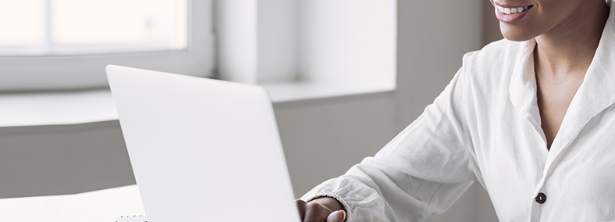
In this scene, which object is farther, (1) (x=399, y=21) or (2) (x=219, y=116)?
(1) (x=399, y=21)

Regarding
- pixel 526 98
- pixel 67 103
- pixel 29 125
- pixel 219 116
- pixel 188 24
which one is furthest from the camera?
pixel 188 24

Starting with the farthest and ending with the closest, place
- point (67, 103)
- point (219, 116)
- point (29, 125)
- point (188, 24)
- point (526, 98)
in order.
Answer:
1. point (188, 24)
2. point (67, 103)
3. point (29, 125)
4. point (526, 98)
5. point (219, 116)

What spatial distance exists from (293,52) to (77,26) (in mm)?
605

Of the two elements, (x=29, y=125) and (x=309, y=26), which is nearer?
(x=29, y=125)

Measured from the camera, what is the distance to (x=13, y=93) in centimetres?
207

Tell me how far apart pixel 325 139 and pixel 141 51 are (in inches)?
22.0

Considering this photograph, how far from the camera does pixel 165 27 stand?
7.55 ft

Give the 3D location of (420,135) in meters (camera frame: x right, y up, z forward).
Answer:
(0.18, -0.04, 1.32)

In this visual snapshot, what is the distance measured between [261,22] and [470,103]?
1059 mm

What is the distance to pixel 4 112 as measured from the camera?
1.78 m

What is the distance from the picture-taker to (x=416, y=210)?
127 centimetres

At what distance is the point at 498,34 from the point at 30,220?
160 centimetres

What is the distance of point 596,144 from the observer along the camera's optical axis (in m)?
1.13

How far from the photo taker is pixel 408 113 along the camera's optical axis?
89.6 inches

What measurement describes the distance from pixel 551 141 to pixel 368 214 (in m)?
0.30

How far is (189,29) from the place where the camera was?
7.62 feet

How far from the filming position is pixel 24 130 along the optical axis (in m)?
1.64

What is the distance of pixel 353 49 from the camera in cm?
229

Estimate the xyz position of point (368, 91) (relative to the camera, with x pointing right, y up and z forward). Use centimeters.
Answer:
(16, 5, 215)

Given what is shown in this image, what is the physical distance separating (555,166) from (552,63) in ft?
0.57

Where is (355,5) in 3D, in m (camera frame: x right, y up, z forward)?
(0.13, 0.29, 2.27)
